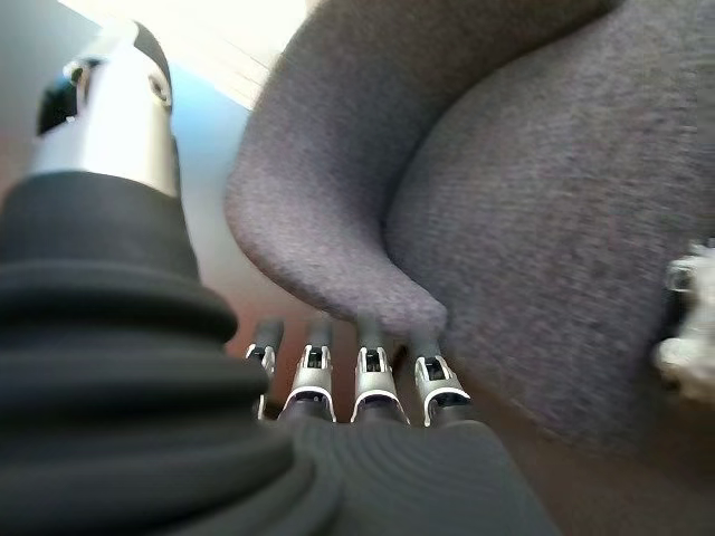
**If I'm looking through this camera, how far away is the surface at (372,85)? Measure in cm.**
Approximately 67.8cm.

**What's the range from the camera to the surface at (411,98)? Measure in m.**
Approximately 0.696m.

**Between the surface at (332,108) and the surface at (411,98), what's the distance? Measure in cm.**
Approximately 16.9cm.

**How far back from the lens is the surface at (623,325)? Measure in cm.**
Approximately 29.2cm.

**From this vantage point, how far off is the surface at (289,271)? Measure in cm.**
Approximately 46.5cm.

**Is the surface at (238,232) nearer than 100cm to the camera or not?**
Yep.

